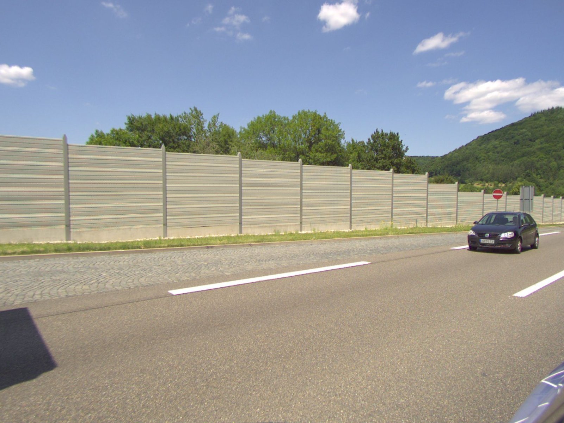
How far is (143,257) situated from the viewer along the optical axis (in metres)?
10.1

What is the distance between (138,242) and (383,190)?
17207mm

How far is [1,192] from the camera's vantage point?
1307 cm

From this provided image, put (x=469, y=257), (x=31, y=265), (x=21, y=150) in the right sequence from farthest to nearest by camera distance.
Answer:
1. (x=21, y=150)
2. (x=469, y=257)
3. (x=31, y=265)

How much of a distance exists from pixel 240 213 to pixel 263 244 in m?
5.15

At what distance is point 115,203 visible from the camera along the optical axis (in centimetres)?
1528

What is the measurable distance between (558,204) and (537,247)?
34.9 m

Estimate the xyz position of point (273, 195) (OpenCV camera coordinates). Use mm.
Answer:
(-511, -848, 19631)

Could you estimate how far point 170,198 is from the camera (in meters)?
16.6

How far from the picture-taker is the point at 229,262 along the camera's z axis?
9.68m

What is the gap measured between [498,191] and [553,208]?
19.4 meters

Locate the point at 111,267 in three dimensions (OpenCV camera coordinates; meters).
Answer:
(-4.20, 1.33, 8.48)

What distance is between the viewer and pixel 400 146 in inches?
2490

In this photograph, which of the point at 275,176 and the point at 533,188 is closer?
the point at 275,176

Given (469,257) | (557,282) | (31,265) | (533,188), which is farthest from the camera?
(533,188)

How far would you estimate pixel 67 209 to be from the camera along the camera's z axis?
14.3 metres

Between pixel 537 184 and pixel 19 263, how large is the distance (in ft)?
124

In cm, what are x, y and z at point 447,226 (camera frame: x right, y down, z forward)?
(1189, 104, 2564)

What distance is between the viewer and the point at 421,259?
34.6 ft

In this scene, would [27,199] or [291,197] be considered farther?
[291,197]

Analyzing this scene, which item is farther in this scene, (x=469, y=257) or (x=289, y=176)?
(x=289, y=176)

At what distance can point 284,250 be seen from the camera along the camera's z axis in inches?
481

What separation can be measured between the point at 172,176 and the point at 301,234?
6.84m
